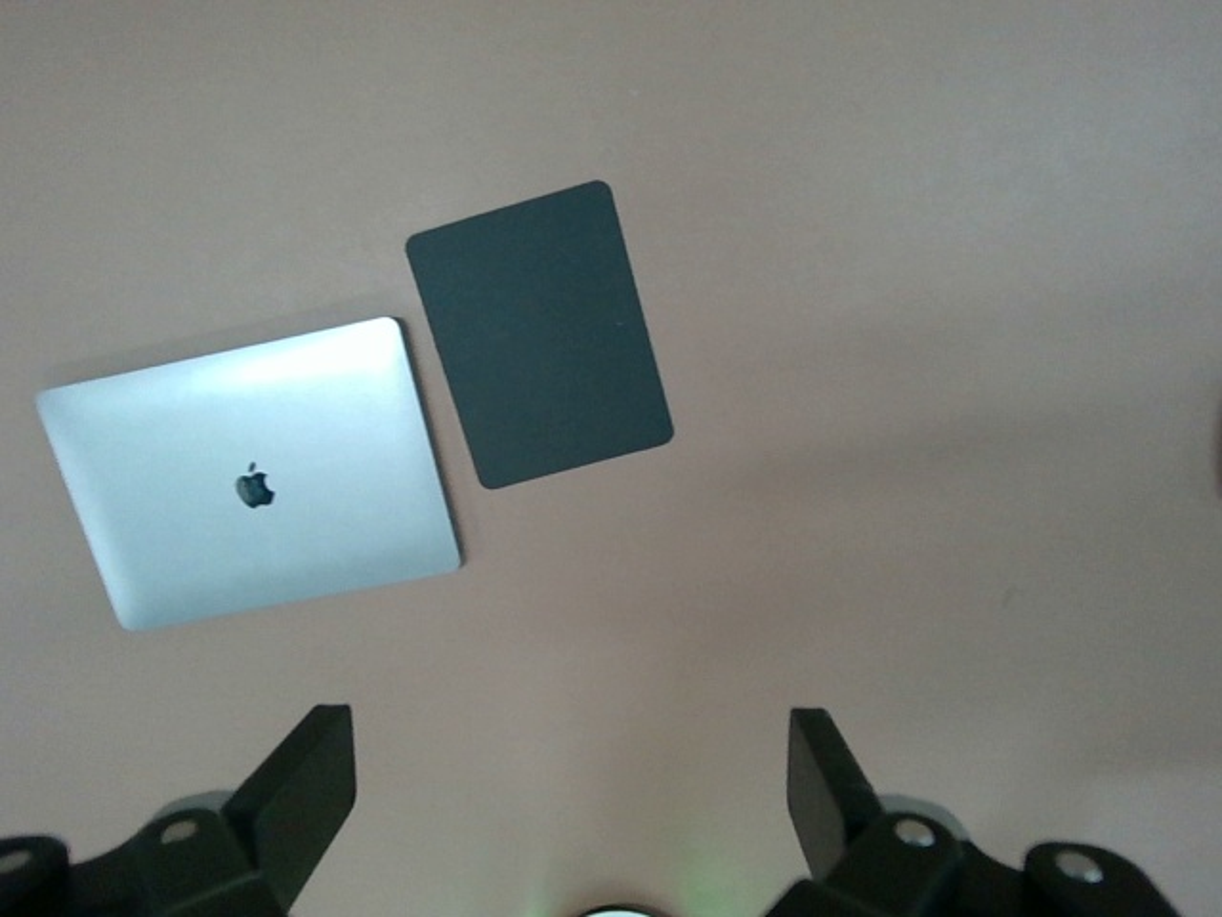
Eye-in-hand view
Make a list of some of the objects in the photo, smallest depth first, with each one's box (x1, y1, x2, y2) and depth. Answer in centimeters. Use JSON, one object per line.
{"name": "black mouse pad", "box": [407, 181, 672, 487], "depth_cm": 57.9}
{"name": "silver laptop", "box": [38, 317, 460, 630], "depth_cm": 59.9}

